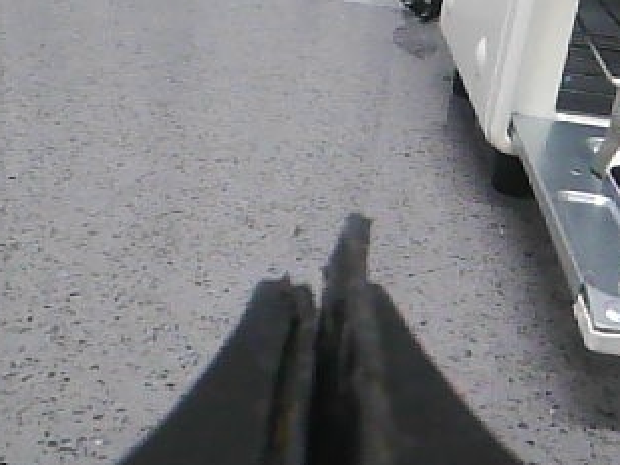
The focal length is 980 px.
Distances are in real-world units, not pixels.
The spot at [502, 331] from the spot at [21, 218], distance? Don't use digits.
One hundred seventy-seven millimetres.
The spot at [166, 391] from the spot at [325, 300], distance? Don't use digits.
One hundred sixty-five millimetres.
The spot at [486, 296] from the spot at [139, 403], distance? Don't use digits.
One hundred thirty-seven millimetres.
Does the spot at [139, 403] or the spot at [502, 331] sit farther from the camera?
The spot at [502, 331].
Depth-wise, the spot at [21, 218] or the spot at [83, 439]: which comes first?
The spot at [83, 439].
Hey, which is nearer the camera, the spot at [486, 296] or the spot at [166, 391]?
The spot at [166, 391].
